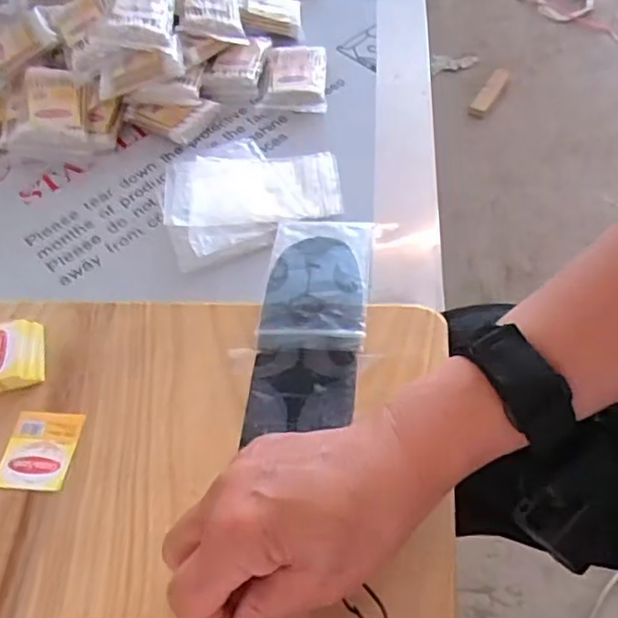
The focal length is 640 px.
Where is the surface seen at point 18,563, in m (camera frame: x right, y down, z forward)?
(-0.143, 0.125, 0.333)

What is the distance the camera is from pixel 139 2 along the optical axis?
0.564m

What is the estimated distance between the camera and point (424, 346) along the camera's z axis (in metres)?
0.374

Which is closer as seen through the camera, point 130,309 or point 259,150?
point 130,309

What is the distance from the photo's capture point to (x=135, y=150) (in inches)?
22.64

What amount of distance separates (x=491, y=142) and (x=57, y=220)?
0.880m

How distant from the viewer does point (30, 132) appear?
0.548 m

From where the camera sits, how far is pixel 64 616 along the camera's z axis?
0.316 m

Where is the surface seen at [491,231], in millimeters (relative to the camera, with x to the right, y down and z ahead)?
(312, -132, 1074)

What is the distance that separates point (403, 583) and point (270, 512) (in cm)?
8.9

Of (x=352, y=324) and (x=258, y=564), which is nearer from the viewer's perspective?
(x=258, y=564)

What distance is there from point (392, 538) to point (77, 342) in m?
0.234

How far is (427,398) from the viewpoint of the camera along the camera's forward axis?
27.7 centimetres

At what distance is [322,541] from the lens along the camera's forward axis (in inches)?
10.05

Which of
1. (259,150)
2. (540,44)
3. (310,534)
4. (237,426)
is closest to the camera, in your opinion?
(310,534)

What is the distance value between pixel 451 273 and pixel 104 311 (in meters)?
0.751

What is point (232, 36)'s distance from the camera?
59.0cm

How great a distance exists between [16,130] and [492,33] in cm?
117.4

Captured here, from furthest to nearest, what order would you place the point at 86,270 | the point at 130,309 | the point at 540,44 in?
the point at 540,44 → the point at 86,270 → the point at 130,309

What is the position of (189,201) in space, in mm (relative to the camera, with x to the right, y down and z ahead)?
(-94, -85, 505)

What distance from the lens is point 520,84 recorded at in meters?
1.246

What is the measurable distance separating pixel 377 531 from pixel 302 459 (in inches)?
1.66
